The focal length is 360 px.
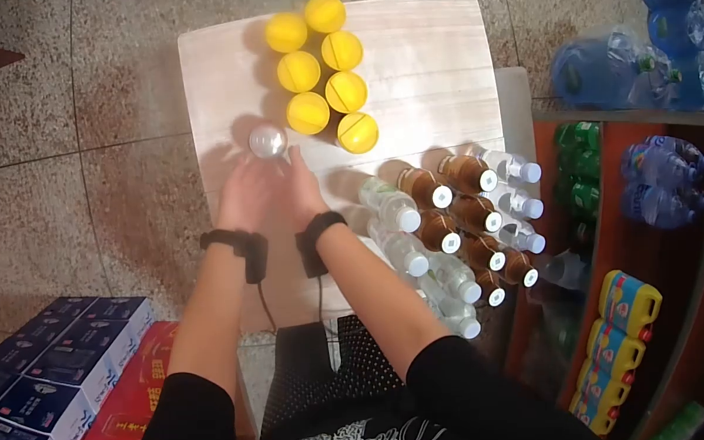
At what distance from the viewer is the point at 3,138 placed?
0.914 meters

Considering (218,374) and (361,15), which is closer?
(218,374)

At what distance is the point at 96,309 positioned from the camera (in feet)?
3.464

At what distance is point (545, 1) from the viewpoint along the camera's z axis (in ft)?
3.762

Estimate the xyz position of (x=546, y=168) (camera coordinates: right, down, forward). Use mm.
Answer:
(694, -156, 1134)

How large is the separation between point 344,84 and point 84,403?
3.168 feet

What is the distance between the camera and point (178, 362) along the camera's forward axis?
30.7cm

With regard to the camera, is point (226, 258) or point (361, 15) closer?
point (226, 258)

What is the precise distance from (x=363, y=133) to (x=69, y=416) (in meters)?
0.909

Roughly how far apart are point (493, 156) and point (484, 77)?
0.163 meters

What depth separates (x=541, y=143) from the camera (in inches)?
44.09

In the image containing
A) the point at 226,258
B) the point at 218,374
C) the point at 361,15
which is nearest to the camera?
the point at 218,374

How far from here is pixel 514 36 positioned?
116.7 centimetres

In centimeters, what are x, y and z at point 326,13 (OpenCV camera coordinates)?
(-3.0, -31.5, 48.7)

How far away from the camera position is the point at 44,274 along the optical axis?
108.3cm

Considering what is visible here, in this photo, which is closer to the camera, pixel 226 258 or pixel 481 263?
pixel 226 258

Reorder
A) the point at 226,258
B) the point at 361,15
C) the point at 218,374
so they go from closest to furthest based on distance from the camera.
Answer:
the point at 218,374 < the point at 226,258 < the point at 361,15

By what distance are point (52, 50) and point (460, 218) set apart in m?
1.475

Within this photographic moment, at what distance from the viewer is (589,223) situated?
45.77 inches

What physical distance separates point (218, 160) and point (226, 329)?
0.373 m

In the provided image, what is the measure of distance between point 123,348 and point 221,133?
820 mm

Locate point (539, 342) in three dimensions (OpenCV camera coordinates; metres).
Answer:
(0.746, 0.492, 1.225)

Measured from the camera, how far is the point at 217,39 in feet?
1.859
